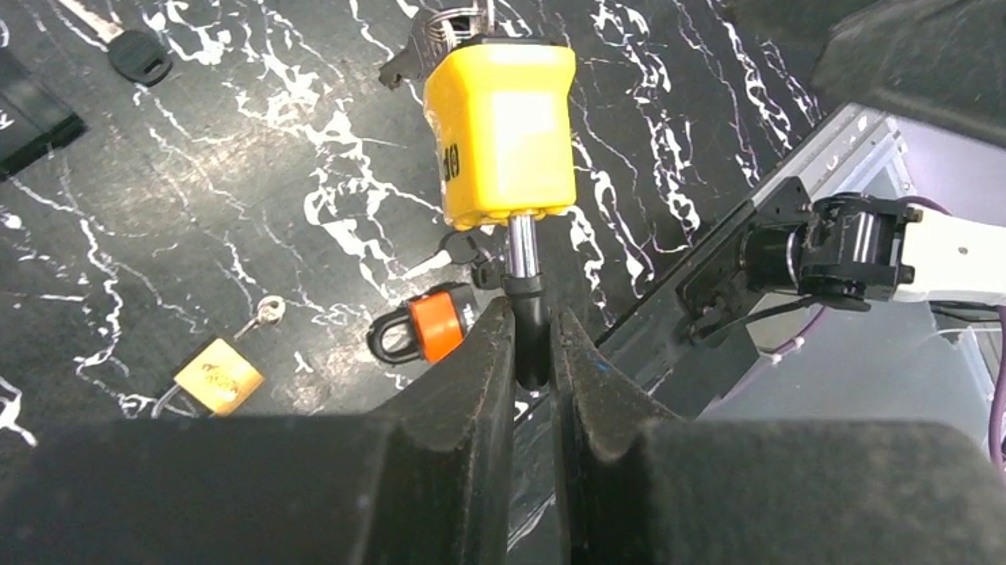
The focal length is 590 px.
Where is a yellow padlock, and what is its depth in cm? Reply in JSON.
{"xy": [498, 84], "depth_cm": 11.9}
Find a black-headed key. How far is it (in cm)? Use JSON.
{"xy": [138, 56], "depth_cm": 32.3}
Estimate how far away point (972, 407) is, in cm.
77.5
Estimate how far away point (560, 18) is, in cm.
46.8
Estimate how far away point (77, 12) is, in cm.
31.3
